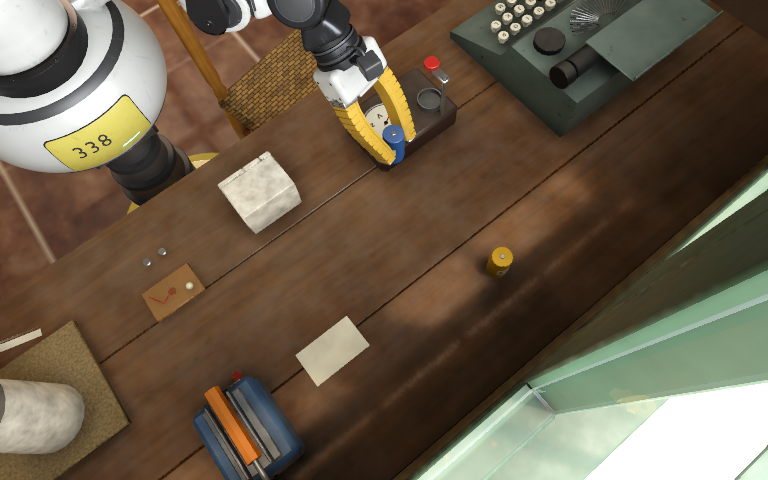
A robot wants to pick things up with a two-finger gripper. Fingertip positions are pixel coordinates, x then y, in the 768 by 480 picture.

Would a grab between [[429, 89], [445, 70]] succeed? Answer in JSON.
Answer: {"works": true}

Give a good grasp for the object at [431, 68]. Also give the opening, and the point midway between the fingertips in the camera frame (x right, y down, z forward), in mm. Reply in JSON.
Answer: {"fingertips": [[428, 87], [446, 71]], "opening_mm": 44, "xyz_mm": [86, -257, 812]}

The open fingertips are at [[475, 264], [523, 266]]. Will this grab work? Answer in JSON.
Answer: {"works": true}

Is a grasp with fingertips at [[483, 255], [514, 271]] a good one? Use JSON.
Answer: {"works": true}

